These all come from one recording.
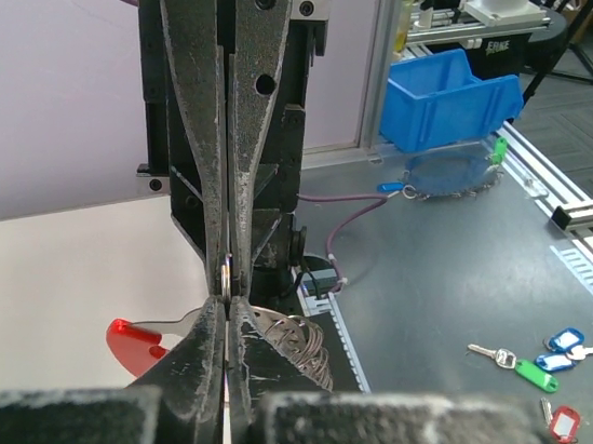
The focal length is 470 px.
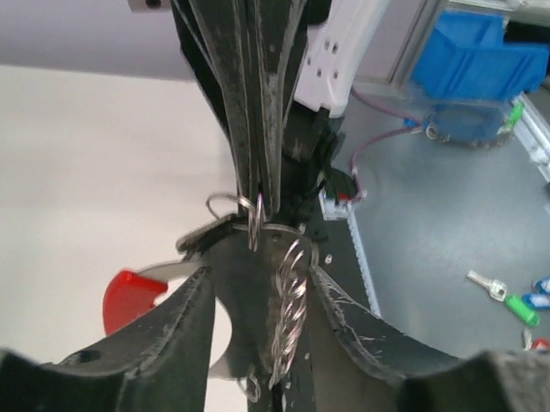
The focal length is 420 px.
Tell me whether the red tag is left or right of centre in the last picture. left
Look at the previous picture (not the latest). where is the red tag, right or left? right
